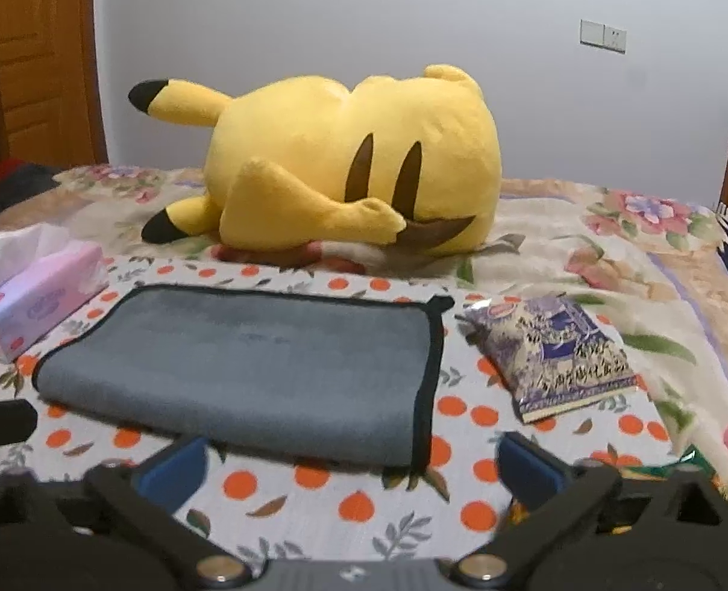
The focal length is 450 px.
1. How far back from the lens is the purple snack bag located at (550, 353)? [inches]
About 12.3 in.
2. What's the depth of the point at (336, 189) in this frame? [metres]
Approximately 0.520 m.
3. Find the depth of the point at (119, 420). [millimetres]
Approximately 273 mm.
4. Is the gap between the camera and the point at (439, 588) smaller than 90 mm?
yes
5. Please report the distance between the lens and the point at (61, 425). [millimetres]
Somewhere near 263 mm.
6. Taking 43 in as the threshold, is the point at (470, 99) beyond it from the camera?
no
